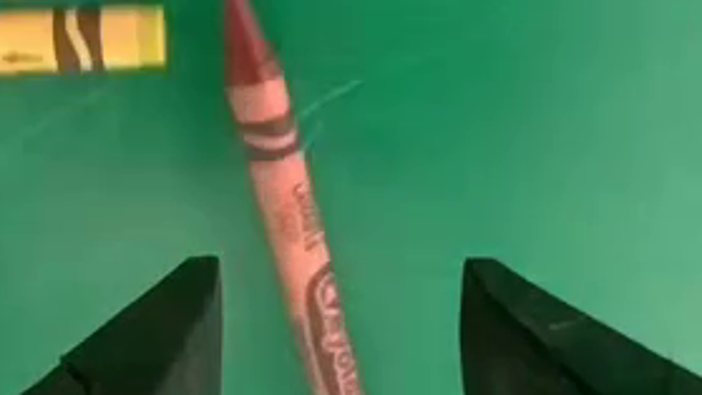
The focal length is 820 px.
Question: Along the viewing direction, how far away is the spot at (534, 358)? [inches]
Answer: 3.4 inches

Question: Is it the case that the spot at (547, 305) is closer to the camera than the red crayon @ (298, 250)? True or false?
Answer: true

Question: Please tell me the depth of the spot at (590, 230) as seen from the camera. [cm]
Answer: 14.1 centimetres

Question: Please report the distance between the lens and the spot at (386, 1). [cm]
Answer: 12.0 centimetres

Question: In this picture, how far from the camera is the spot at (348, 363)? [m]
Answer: 0.138 metres

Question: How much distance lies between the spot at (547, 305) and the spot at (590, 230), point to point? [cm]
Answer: 5.1 centimetres

